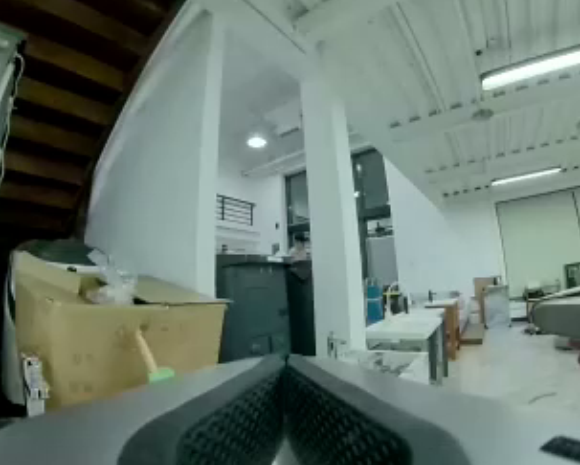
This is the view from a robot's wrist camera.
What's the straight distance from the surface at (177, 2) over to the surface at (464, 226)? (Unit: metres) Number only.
5.73
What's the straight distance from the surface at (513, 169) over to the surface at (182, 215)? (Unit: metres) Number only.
4.92
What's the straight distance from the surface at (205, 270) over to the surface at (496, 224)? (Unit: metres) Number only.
5.63
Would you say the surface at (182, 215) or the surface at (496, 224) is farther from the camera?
surface at (496, 224)
